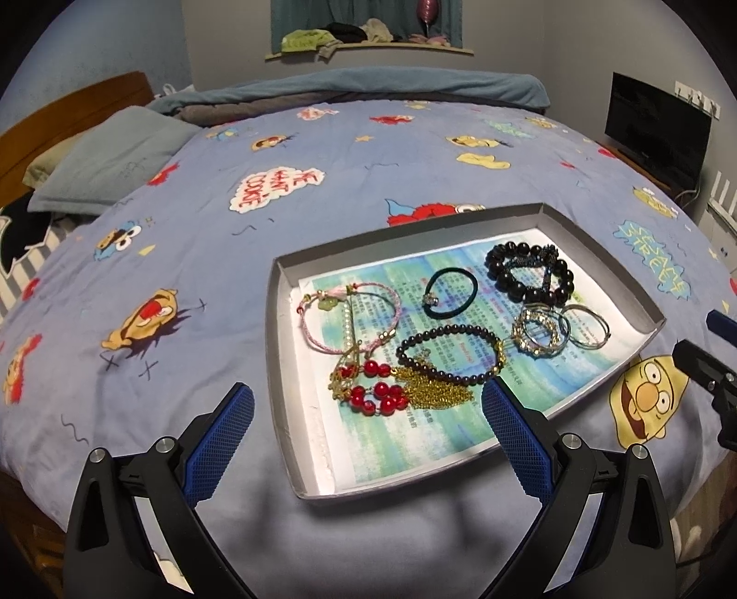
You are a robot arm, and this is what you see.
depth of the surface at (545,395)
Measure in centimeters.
15.9 cm
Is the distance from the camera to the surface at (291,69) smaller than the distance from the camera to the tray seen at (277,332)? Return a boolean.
false
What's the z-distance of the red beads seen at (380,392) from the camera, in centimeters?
16.9 cm
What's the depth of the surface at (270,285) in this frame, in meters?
0.208 m
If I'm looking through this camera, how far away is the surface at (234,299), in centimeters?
24.9 cm
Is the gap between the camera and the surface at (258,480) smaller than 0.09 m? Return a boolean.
false
